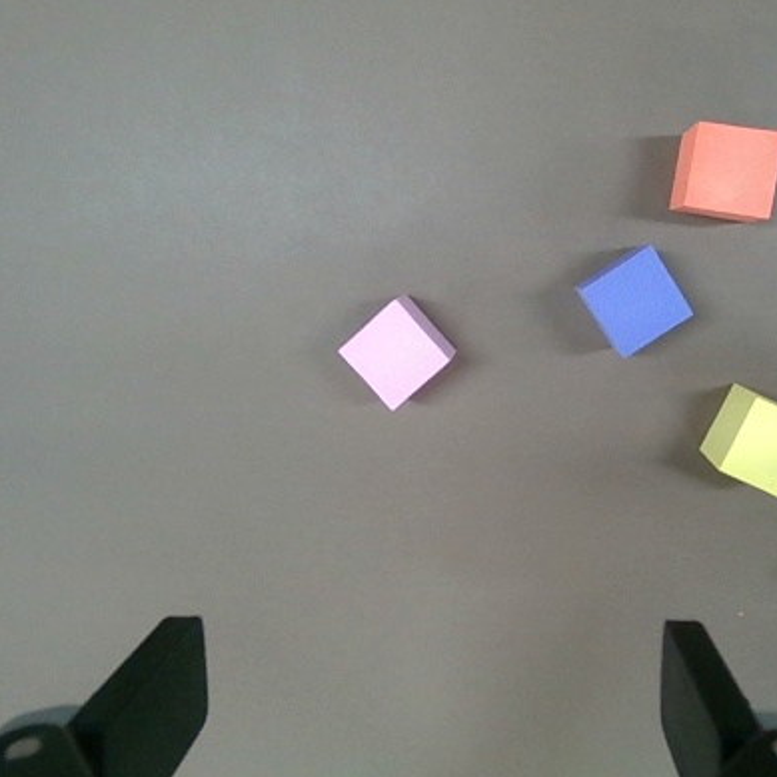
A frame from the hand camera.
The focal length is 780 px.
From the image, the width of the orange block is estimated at 6.9 cm.
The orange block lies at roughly 55.0 cm from the camera.
